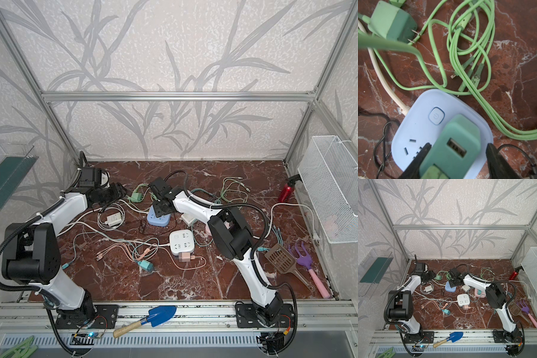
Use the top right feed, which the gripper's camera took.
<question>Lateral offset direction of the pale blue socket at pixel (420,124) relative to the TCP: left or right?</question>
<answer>Should be left.</answer>
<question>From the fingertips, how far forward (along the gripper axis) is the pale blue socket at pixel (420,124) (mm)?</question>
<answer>24mm forward.</answer>
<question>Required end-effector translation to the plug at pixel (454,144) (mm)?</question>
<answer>The plug at pixel (454,144) is 1mm to the left, 32mm up and 20mm back.</answer>
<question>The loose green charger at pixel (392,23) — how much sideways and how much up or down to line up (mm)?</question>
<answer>Shift 79mm to the left and 100mm up.</answer>
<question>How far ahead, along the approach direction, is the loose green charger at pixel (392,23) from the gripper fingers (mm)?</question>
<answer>Around 87mm forward.</answer>
